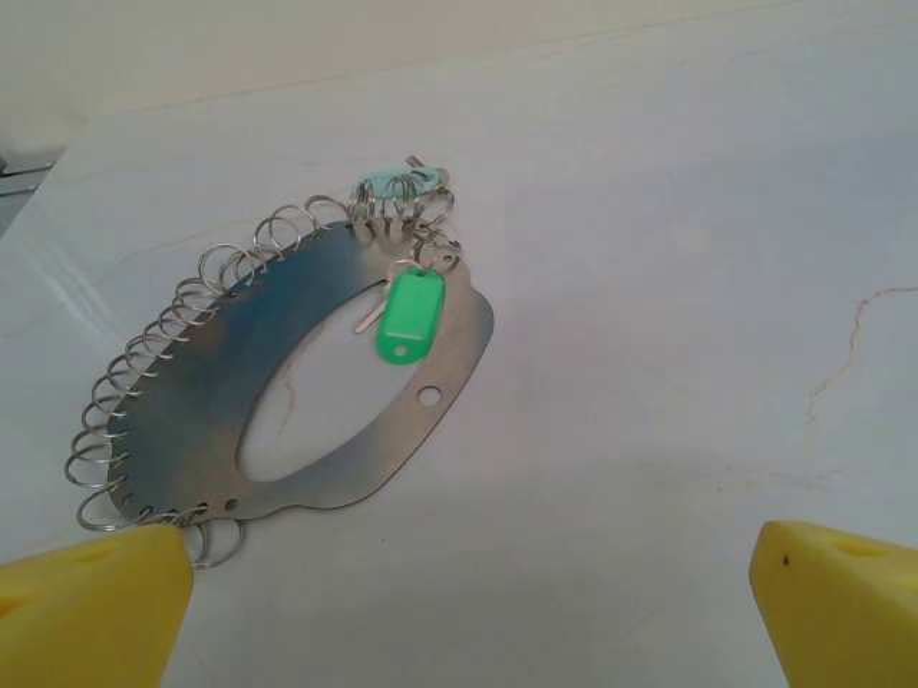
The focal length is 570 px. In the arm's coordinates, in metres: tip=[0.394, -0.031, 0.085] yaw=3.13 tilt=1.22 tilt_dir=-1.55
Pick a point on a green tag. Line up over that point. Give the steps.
Green tag: pixel (406, 333)
Where the gripper would land: (496, 670)
Offset right in the image ≈ -0.029 m
Offset up in the image ≈ 0.116 m
Image right, in the arm's axes = (cos(yaw), sin(yaw)) = (cos(3.13), sin(3.13)) = (-1.000, 0.012)
Image up, in the arm's axes = (-sin(yaw), cos(yaw)) = (-0.012, -1.000)
Move = offset right * image right + offset up * image up = -0.029 * (-1.000, 0.012) + 0.116 * (-0.012, -1.000) = (0.028, -0.116) m
Goal = tip + move = (0.394, -0.031) + (0.028, -0.116) = (0.422, -0.147) m
Length of the move = sqrt(0.028^2 + (-0.116)^2) = 0.119 m
Lined up before the move (within 0.02 m)? 0.119 >= 0.02, so no
